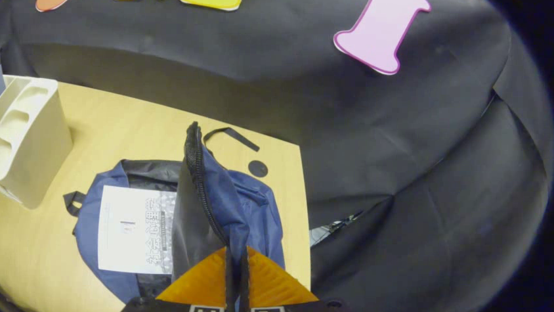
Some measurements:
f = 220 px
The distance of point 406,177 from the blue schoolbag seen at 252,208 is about 582 mm.
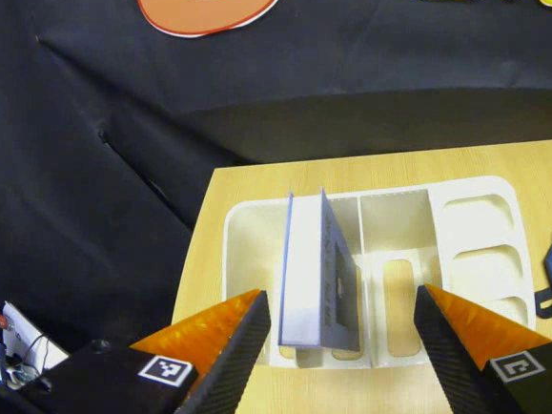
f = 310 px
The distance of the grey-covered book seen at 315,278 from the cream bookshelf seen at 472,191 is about 204 mm.
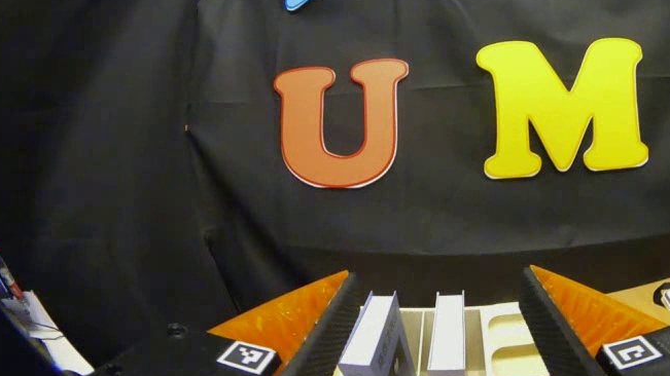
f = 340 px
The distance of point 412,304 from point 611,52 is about 737 mm.
